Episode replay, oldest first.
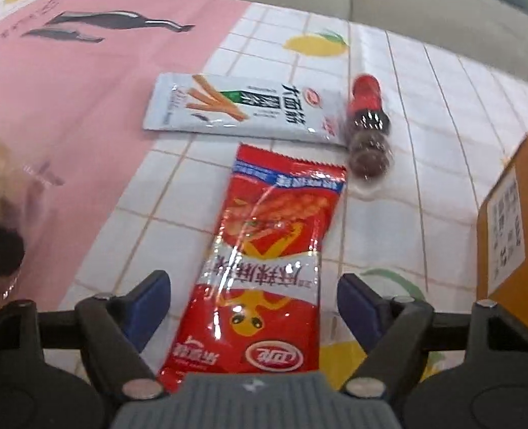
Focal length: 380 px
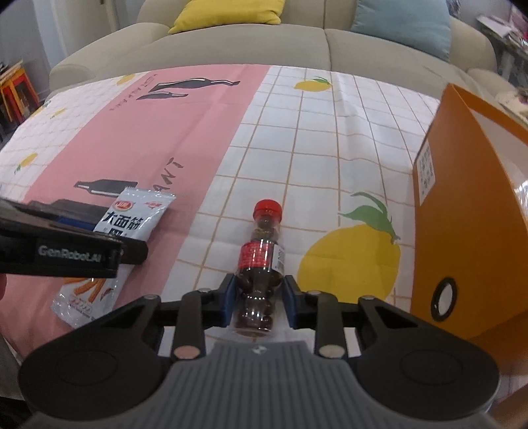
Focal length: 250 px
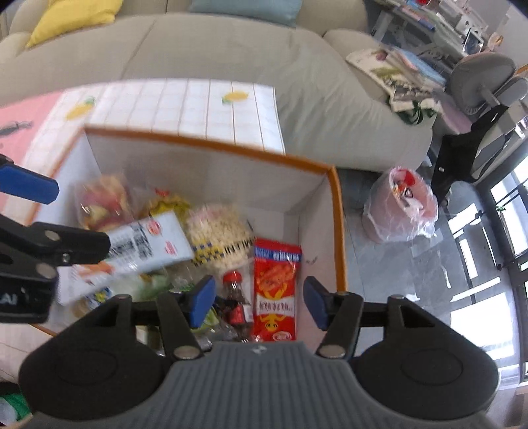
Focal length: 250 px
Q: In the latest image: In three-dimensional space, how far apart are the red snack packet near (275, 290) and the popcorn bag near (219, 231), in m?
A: 0.094 m
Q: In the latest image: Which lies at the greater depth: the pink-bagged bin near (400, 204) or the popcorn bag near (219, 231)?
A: the pink-bagged bin
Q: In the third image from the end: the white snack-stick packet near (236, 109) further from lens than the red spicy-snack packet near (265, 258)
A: yes
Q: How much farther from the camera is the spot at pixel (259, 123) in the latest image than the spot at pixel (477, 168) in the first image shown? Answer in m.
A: 0.180 m
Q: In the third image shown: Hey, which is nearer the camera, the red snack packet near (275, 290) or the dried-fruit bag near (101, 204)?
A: the dried-fruit bag
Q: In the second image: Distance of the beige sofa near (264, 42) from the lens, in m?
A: 0.536 m
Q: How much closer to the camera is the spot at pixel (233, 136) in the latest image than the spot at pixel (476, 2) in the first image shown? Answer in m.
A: 0.199 m
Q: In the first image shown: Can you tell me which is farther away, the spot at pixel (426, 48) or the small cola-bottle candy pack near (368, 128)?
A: the spot at pixel (426, 48)
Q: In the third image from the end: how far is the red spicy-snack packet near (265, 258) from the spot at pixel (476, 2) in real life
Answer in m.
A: 0.761 m
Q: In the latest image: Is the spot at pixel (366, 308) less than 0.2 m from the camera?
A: yes
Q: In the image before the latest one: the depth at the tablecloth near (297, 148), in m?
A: 0.255 m
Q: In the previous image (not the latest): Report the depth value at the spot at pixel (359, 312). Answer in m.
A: 0.082 m
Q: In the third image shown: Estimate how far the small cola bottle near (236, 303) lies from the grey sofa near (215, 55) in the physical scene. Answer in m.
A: 0.589 m
